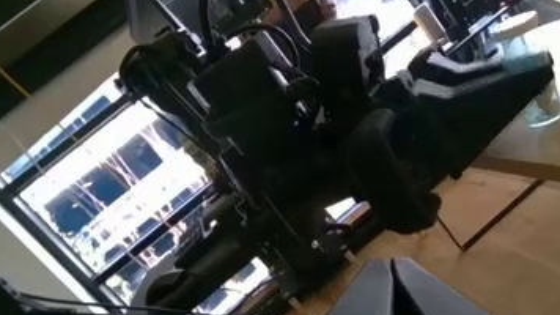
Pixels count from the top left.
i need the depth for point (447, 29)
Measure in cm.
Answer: 248.2
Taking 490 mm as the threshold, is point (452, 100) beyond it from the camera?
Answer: nope
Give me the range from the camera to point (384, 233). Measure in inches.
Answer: 29.0
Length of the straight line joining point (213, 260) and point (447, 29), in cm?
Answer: 190.2
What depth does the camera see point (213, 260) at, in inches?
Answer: 42.9
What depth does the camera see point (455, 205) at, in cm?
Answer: 64.6
